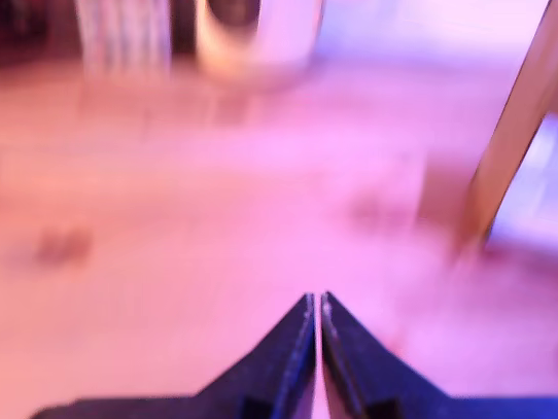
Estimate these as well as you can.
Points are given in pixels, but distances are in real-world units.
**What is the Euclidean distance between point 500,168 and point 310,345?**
Roughly 316 millimetres.

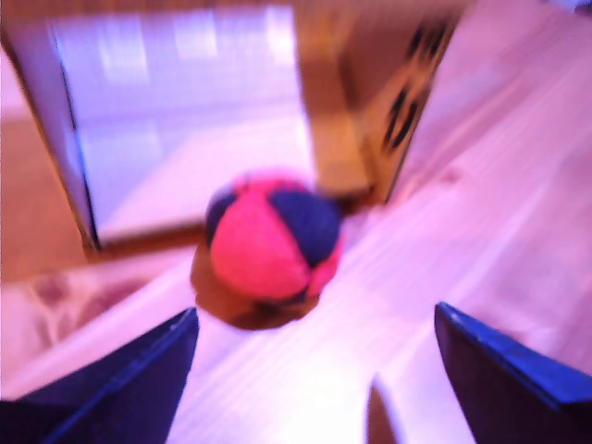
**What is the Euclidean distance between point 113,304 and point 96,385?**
Roughly 90 millimetres.

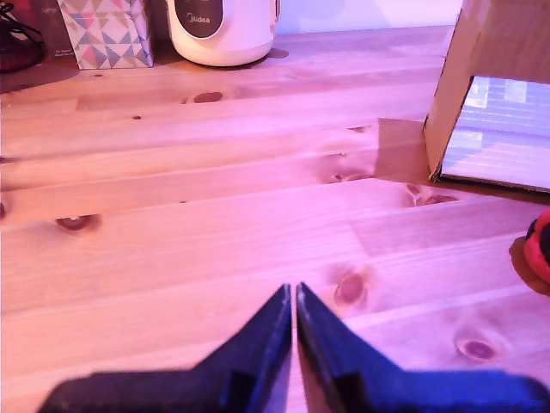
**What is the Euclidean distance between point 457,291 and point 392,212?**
Roughly 82 millimetres.

